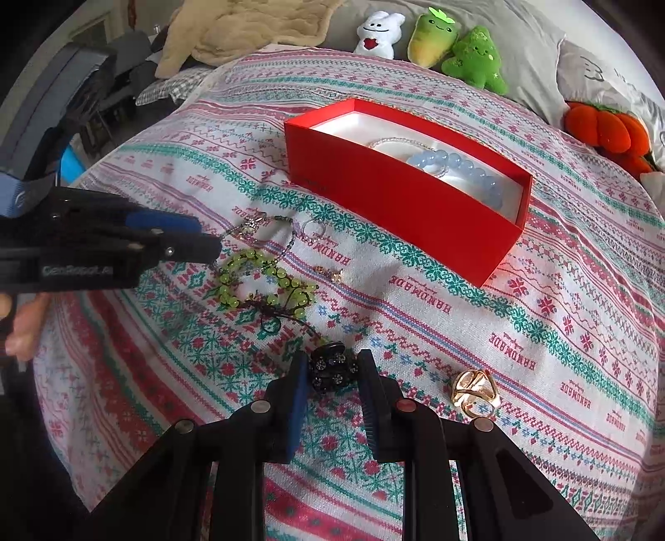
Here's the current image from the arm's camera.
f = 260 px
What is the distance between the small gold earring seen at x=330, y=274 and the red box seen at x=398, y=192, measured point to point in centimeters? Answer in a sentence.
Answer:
Between the small gold earring seen at x=330, y=274 and the red box seen at x=398, y=192, the distance is 6.7 centimeters.
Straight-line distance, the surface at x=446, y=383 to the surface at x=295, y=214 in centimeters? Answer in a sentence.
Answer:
Between the surface at x=446, y=383 and the surface at x=295, y=214, the distance is 15.0 centimeters.
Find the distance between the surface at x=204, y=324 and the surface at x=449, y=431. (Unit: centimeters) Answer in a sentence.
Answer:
Between the surface at x=204, y=324 and the surface at x=449, y=431, the distance is 13.2 centimeters.
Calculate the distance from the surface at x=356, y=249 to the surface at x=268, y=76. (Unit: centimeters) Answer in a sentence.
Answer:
As the crow flies, the surface at x=356, y=249 to the surface at x=268, y=76 is 50.7 centimeters.
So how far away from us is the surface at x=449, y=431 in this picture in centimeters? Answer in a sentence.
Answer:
The camera is separated from the surface at x=449, y=431 by 6.6 centimeters.
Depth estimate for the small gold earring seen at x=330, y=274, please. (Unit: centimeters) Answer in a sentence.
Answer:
In camera coordinates, the small gold earring seen at x=330, y=274 has a depth of 15.9 centimeters.
